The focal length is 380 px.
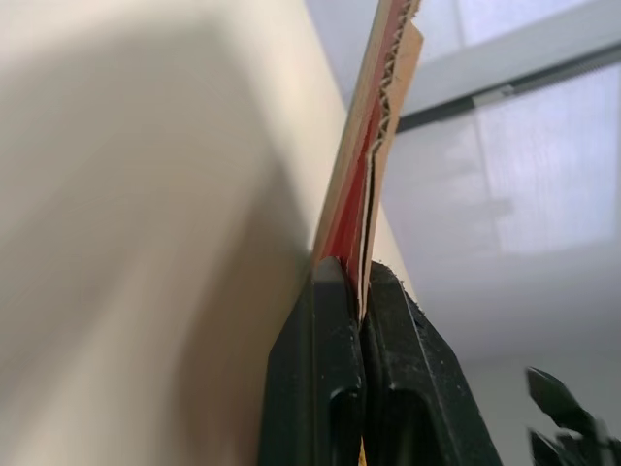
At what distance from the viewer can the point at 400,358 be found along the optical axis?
62 mm

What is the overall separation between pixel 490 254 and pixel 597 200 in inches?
9.52

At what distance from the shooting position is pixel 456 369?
63 mm

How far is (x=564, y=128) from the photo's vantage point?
733 millimetres

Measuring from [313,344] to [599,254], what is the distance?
1038mm

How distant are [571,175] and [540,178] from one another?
2.32 inches

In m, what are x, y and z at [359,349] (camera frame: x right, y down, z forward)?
(0.008, 0.019, 0.064)

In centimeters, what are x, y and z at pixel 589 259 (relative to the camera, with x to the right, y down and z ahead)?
(64.3, 5.8, 87.4)

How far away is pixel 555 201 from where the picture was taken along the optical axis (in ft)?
2.68

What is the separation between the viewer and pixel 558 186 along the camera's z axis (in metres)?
0.80

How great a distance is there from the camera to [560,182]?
0.80 metres

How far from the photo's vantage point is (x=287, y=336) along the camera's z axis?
0.07 m

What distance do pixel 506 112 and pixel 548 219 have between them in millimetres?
277

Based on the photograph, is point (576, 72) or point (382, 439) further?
point (576, 72)

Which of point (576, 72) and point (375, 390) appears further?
point (576, 72)

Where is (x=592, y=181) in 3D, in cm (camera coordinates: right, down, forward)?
(58.3, -11.1, 78.4)

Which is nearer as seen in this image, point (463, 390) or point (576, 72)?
point (463, 390)

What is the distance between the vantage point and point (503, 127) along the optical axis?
750 mm

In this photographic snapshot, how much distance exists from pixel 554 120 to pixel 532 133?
0.139ft

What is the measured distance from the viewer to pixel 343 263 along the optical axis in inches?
3.30

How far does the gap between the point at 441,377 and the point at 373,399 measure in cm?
1.2
